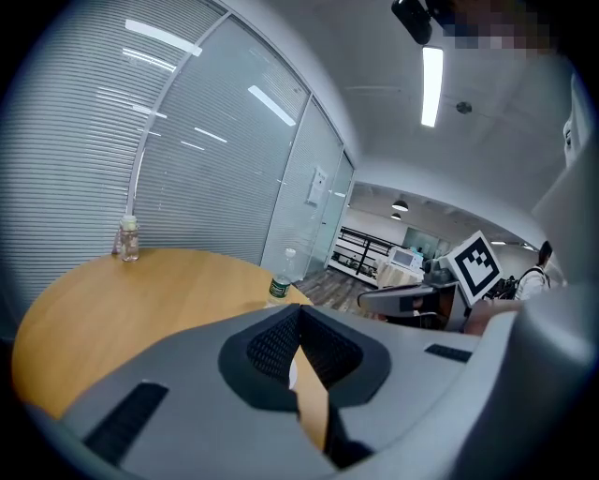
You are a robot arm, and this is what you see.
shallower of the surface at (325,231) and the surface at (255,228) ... surface at (255,228)
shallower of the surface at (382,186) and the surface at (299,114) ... surface at (299,114)
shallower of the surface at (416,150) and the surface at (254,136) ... surface at (254,136)
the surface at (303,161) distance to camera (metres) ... 1.44
